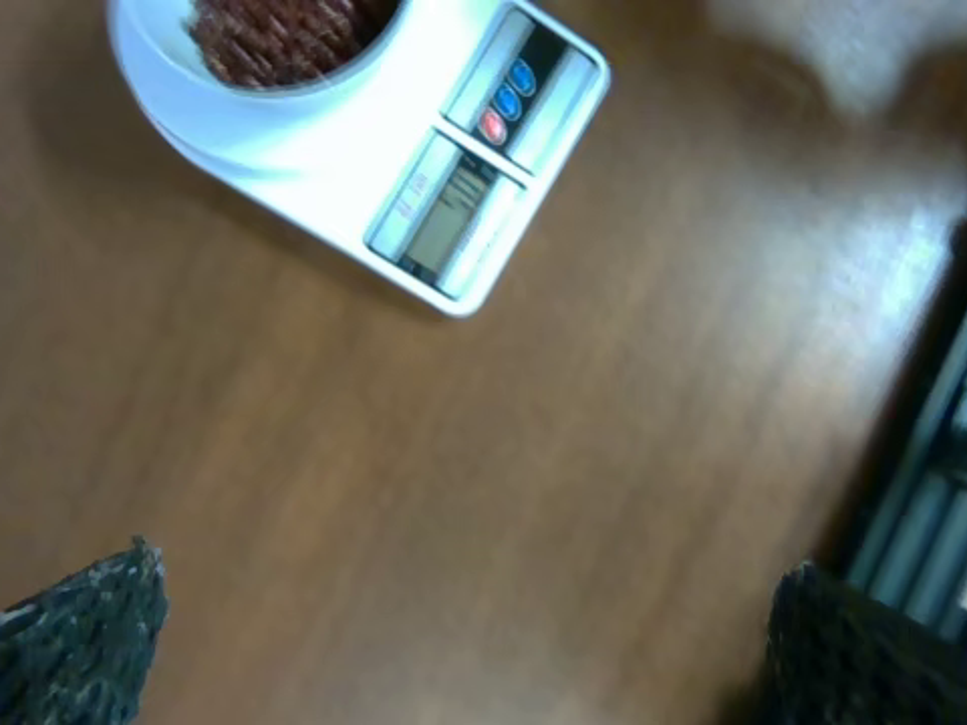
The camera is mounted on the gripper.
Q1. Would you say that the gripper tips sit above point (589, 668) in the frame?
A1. yes

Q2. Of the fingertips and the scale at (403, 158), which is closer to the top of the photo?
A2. the scale at (403, 158)

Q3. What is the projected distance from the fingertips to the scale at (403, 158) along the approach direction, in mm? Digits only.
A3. 256

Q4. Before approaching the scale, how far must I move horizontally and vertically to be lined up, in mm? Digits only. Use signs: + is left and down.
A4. [36, -23]

